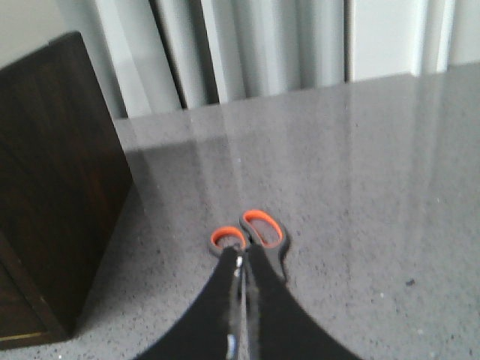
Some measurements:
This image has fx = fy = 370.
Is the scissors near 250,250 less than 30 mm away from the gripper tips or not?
Yes

